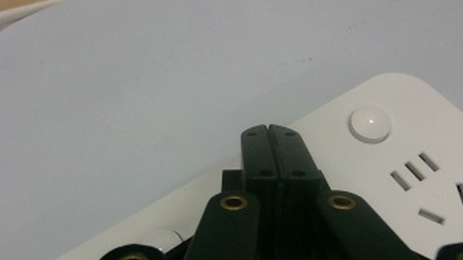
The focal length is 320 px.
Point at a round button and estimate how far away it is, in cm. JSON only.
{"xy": [368, 121], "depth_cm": 11.8}
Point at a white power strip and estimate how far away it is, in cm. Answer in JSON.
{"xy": [400, 151], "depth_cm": 11.4}
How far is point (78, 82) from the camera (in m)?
0.183
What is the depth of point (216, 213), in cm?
7.3
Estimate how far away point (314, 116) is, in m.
0.123
